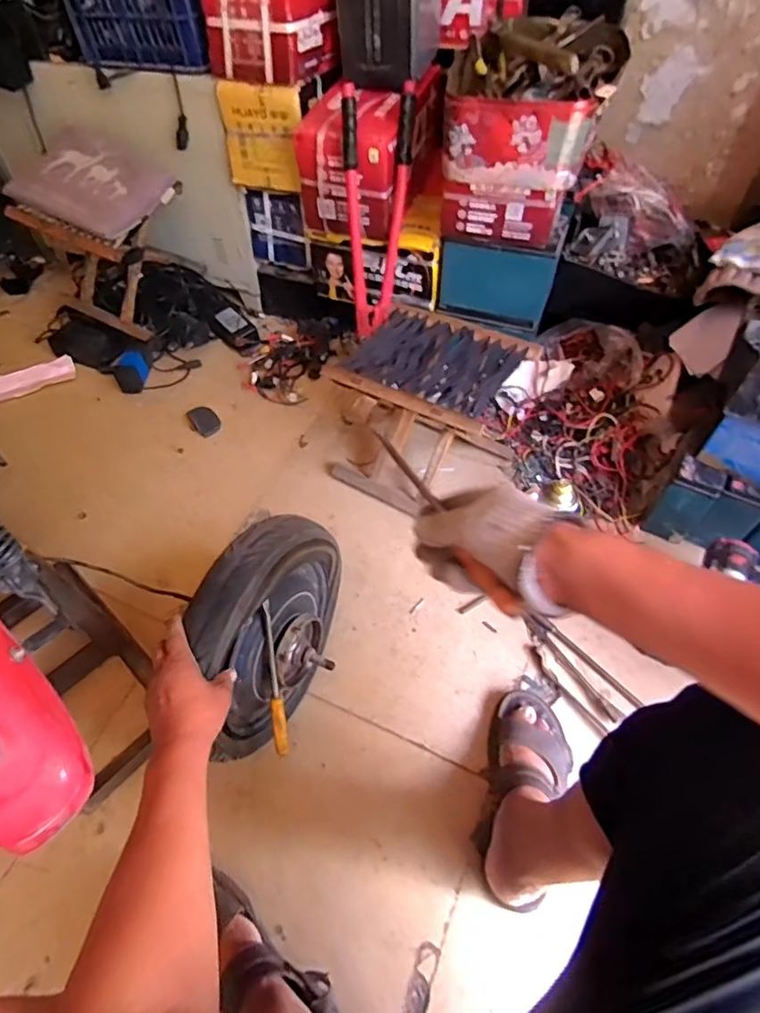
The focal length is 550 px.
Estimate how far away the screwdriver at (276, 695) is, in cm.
74.2
